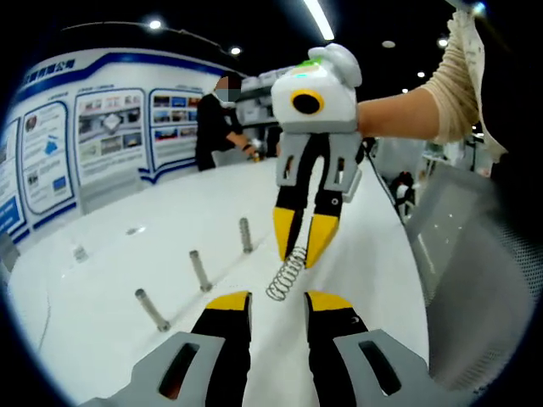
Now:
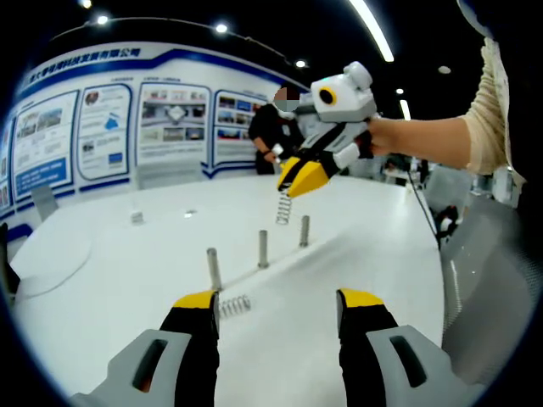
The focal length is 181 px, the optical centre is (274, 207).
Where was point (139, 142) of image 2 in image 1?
[79, 161]
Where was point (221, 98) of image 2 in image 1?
[156, 98]
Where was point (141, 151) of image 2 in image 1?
[82, 170]
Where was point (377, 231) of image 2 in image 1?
hidden
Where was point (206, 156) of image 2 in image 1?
[146, 161]
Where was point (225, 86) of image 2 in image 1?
[159, 84]
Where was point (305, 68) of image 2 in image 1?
[239, 54]
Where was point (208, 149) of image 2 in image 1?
[147, 154]
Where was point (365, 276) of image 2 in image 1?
[324, 277]
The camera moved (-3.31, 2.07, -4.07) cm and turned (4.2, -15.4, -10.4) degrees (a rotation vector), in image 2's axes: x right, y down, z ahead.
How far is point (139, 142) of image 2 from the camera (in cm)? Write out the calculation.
Same point in image 1: (79, 161)
Lens distortion: too large to triangulate
Depth ~ 147.9 cm
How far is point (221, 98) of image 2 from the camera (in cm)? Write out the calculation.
Same point in image 1: (156, 98)
Lens distortion: too large to triangulate
Depth ~ 203.6 cm
